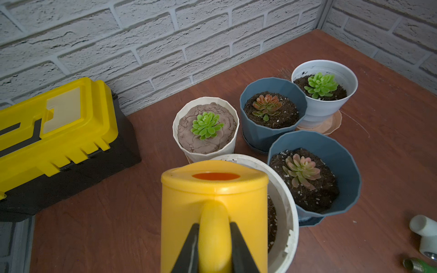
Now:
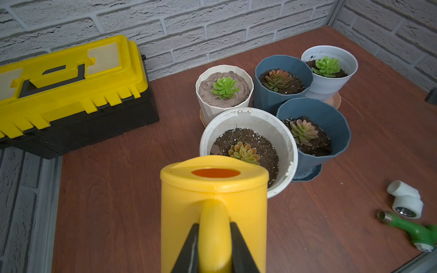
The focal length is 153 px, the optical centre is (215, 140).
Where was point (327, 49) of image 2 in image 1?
[319, 63]
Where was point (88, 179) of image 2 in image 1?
[63, 243]
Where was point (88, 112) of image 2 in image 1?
[49, 175]
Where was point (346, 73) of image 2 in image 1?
[344, 89]
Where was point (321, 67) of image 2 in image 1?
[315, 85]
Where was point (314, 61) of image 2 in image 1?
[306, 78]
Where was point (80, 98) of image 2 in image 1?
[36, 162]
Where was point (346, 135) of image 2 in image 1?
[355, 178]
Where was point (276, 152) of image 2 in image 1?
[272, 203]
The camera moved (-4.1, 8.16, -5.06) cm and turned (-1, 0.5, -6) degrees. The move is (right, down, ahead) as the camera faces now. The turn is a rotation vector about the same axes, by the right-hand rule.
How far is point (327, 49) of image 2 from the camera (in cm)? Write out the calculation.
Match in image 1: (319, 63)
Lens distortion: small, but non-square pixels can throw off triangulation
Depth ≈ 42.0 cm
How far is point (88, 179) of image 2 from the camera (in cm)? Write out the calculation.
Match in image 1: (63, 243)
Lens distortion: small, but non-square pixels can throw off triangulation
Depth ≈ 40.3 cm
